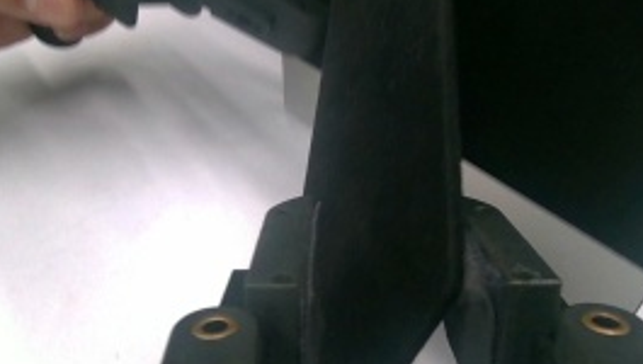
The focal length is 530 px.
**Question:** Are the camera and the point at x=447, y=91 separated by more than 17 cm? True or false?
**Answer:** false

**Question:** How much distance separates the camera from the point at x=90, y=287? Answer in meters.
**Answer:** 0.185 m

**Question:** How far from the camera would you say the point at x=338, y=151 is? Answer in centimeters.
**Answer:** 10.7 cm

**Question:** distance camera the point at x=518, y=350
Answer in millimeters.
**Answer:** 72 mm

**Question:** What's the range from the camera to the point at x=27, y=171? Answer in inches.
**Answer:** 9.1 in

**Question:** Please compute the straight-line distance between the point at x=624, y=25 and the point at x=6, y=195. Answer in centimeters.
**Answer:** 23.0 cm

